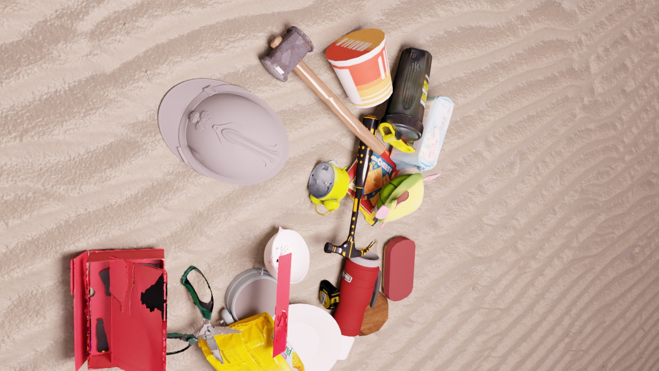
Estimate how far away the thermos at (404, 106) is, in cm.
104.1
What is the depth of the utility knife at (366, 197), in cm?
111.3
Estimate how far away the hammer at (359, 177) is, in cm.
105.3
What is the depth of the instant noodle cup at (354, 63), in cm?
97.7
